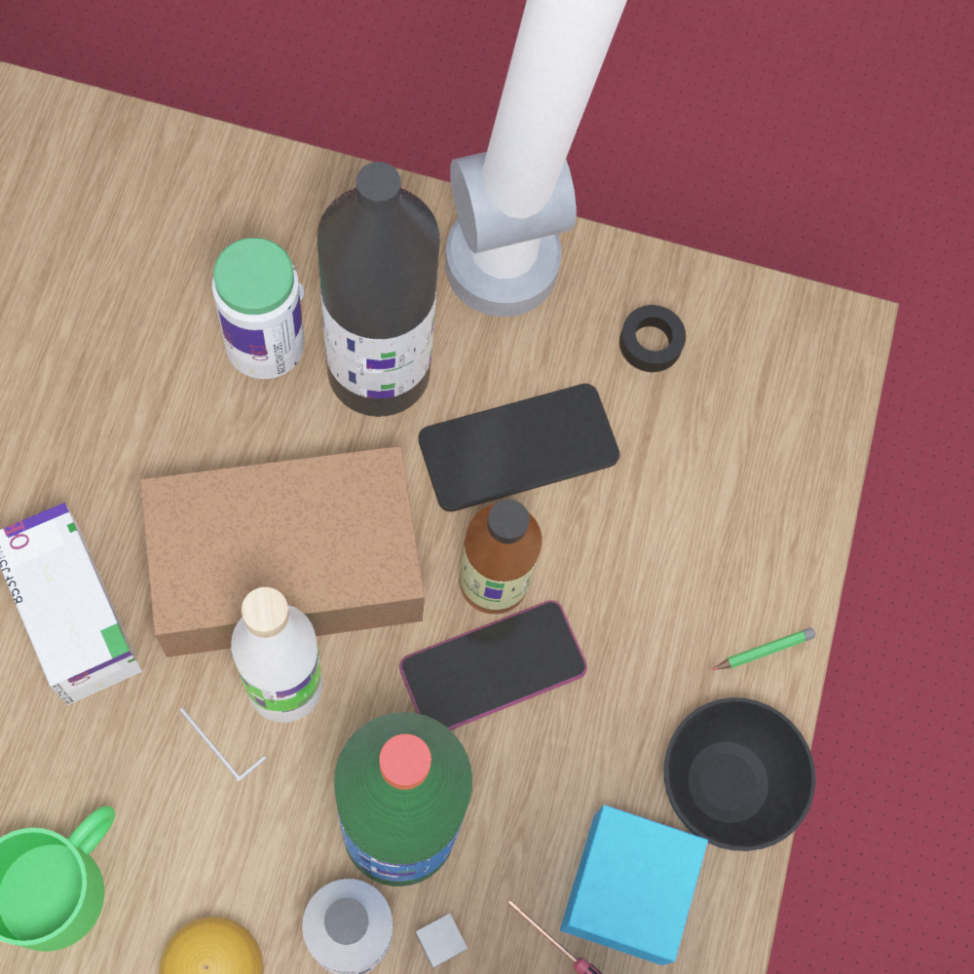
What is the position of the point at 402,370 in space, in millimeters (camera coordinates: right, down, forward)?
(-67, -92, 1254)

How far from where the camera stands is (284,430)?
1.324 m

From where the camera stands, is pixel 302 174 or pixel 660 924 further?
pixel 302 174

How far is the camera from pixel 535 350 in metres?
1.364

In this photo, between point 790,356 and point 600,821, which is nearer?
point 600,821

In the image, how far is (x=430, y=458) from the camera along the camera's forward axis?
1316 millimetres

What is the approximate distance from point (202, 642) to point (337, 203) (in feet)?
1.179

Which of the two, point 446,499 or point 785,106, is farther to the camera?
point 785,106

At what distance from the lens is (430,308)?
1.196 meters

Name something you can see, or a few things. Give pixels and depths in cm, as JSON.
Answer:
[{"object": "phone", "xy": [518, 447], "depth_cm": 132.4}]

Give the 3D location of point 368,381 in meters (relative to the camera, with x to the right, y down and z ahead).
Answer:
(-0.095, -0.085, 1.264)

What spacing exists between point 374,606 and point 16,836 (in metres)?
0.307

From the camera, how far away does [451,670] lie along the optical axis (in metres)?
1.257

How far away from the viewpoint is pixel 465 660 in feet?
4.134

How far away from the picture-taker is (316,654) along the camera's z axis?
3.722 feet

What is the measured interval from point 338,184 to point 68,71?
1284 mm

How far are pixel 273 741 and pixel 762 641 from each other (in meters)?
0.402

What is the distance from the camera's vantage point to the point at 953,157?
8.393ft
